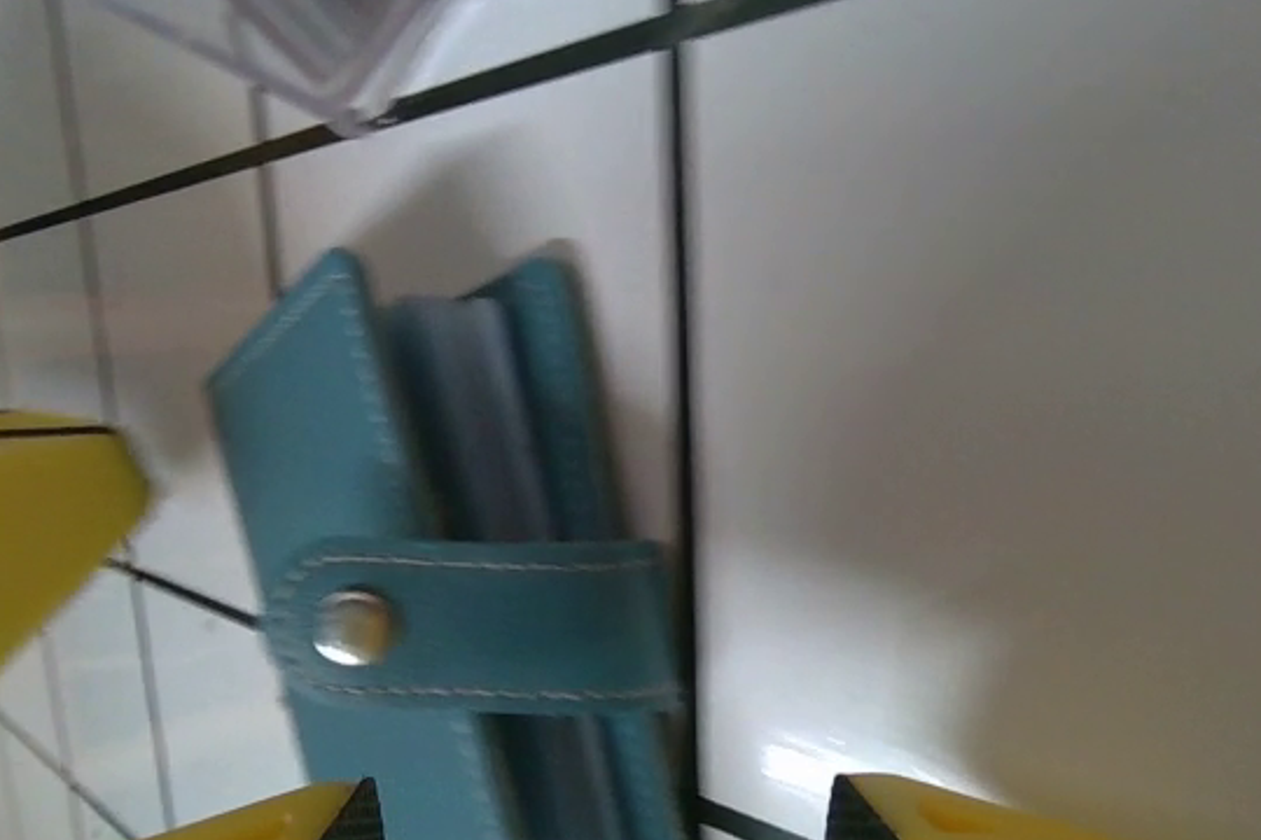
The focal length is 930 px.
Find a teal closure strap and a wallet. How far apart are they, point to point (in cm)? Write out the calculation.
Teal closure strap: at (549, 628), depth ≈ 11.0 cm
Wallet: at (468, 628), depth ≈ 11.1 cm
Offset in the image plane ≈ 1.0 cm
Depth offset = 11.1 - 11.0 = 0.1 cm
Distance = sqrt(offset in the image plane^2 + depth offset^2) = sqrt(1.0^2 + 0.1^2) = 1.0 cm
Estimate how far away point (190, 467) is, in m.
0.22
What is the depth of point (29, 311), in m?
0.29
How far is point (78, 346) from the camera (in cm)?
26.4
